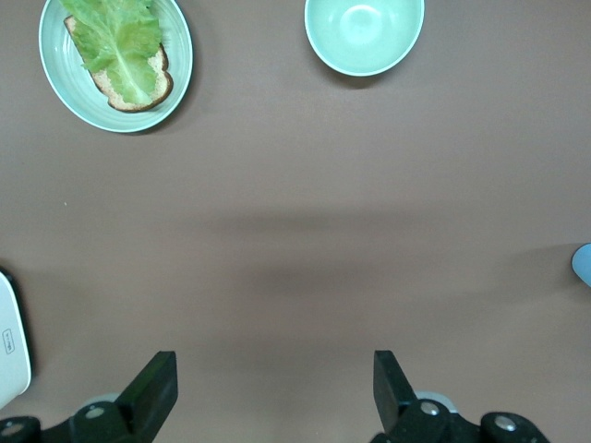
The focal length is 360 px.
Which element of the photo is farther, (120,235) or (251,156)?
(120,235)

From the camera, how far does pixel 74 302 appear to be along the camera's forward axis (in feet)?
1.845

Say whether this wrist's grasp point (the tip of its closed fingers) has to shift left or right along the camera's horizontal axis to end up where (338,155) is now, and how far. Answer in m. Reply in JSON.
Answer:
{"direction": "right", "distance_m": 0.065}

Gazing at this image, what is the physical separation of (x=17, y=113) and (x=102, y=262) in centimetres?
23.9

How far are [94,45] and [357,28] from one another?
1.093 ft

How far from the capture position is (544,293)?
0.520 m

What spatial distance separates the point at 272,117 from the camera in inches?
18.98

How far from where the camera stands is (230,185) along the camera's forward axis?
0.507 meters

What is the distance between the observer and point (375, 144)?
483 mm

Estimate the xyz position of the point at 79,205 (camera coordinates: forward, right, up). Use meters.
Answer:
(0.525, -0.323, 0.030)

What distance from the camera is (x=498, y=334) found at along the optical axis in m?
0.538

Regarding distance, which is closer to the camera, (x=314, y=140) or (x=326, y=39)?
(x=326, y=39)

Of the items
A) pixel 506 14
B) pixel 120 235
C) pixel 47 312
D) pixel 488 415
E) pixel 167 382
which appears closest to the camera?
pixel 488 415

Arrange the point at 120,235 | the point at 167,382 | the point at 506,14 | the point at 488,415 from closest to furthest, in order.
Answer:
the point at 488,415
the point at 167,382
the point at 506,14
the point at 120,235

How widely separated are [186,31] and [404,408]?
47.6 cm

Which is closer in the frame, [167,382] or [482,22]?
[167,382]

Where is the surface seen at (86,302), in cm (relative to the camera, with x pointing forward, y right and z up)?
(56.1, -33.5, -12.1)

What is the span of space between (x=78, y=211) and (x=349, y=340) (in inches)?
17.76

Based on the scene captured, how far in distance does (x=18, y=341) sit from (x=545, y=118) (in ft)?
2.727

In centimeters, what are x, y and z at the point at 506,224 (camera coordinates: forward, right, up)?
(49.9, 29.2, 0.1)

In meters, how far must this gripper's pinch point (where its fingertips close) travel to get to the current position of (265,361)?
0.435

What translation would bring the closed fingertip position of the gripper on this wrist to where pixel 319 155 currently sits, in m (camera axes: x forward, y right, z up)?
(0.326, 0.040, 0.158)

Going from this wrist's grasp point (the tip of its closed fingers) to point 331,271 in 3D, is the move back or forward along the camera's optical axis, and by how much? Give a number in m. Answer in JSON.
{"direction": "forward", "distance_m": 0.364}

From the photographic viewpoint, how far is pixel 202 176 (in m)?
0.505

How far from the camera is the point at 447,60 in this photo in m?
0.454

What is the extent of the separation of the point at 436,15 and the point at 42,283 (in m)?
0.686

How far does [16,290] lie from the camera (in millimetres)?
562
